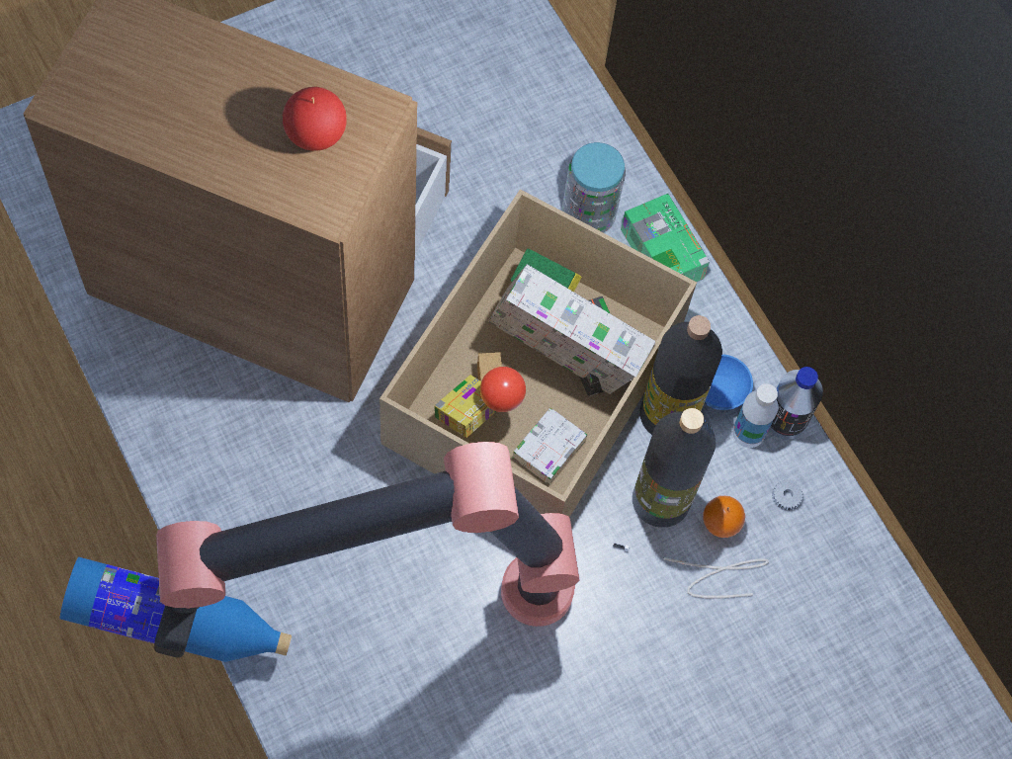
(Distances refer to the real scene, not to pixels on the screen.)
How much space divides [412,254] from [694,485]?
1.842 feet

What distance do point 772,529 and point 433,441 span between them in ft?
1.73

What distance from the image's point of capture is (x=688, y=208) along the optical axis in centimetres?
364.9

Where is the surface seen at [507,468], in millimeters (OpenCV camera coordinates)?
(2, 108, 2149)

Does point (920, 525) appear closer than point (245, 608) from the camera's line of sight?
No

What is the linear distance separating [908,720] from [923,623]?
149mm

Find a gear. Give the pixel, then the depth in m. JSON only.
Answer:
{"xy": [791, 489], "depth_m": 2.664}

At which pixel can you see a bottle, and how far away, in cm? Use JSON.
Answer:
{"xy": [756, 416], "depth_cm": 260.2}

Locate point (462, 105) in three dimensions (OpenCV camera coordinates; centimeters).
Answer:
(-7.2, -44.9, 292.2)

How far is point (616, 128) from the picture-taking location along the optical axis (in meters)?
2.92

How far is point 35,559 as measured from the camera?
327.0 cm

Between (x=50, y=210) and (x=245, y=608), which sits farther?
(x=50, y=210)

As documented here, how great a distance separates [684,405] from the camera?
2575mm

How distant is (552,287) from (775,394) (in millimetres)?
358

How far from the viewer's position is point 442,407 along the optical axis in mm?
2608

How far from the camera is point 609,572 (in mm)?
2608

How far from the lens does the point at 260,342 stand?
8.627 feet

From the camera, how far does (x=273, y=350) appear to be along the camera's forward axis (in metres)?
2.64
